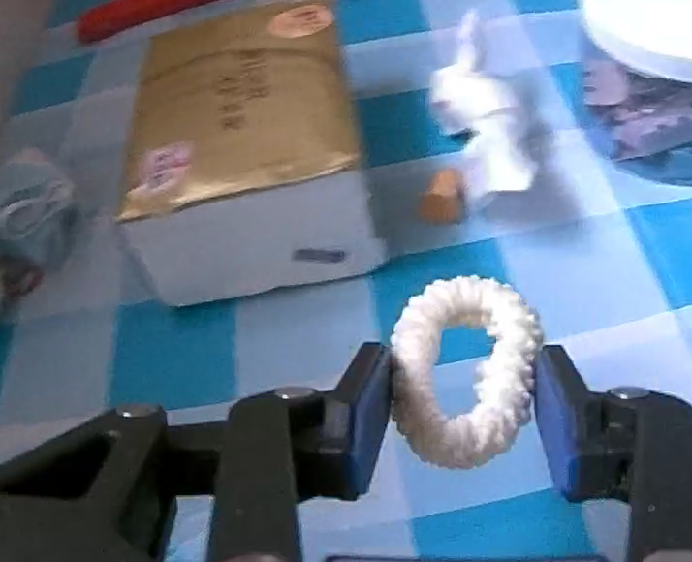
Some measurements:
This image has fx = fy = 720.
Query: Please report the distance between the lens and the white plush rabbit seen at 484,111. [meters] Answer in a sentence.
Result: Relative to the camera, the white plush rabbit seen at 484,111 sits at a depth of 0.315 m.
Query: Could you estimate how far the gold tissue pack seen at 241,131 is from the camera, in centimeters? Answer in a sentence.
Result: The distance between the lens and the gold tissue pack seen at 241,131 is 28.0 cm.
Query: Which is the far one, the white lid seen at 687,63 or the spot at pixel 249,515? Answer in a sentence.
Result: Seen from the camera, of the white lid seen at 687,63 and the spot at pixel 249,515 the further one is the white lid seen at 687,63.
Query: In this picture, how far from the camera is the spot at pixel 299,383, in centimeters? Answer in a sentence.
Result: Measured from the camera, the spot at pixel 299,383 is 27.9 cm away.
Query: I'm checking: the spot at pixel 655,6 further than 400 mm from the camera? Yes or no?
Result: no
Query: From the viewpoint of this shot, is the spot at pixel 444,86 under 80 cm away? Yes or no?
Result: yes
